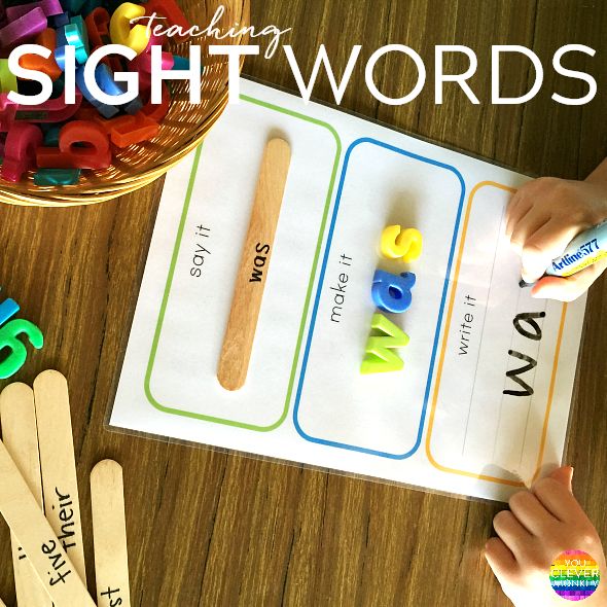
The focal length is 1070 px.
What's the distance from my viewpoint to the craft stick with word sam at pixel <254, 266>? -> Approximately 66.4 cm.
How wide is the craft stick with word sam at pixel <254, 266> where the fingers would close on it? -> Approximately 1.7 cm.
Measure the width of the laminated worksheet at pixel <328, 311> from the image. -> Approximately 22.2 cm.
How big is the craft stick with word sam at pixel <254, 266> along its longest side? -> Approximately 15.7 cm.
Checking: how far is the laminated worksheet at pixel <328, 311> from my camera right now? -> Approximately 68.0 cm.
